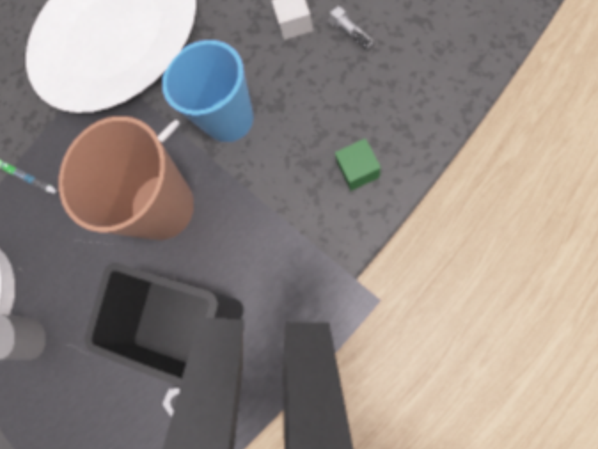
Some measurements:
With respect to the gripper tips, the lateral displacement of the cup at (125, 181) is 13.5 centimeters to the left.
The distance separating the cup at (206, 87) from the fingertips is 37.1 centimeters.
In camera coordinates, the cube at (293, 15) has a depth of 46.7 centimeters.
